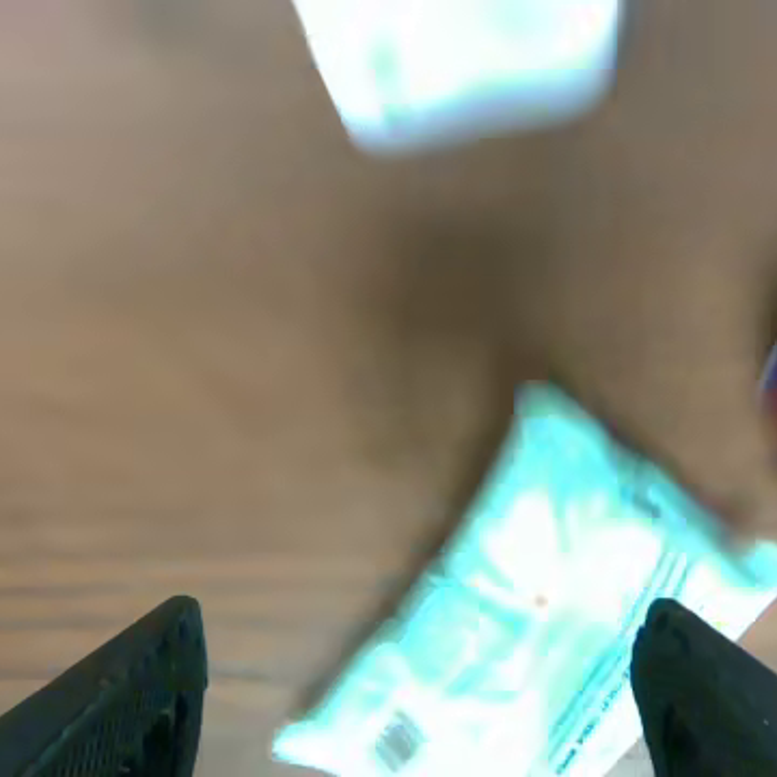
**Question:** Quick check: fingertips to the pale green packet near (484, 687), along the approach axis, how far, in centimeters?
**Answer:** 4.7 centimeters

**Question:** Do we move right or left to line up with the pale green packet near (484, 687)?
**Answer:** Right

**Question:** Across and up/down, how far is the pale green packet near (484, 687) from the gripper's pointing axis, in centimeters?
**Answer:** 1.7 centimeters right, 6.4 centimeters down

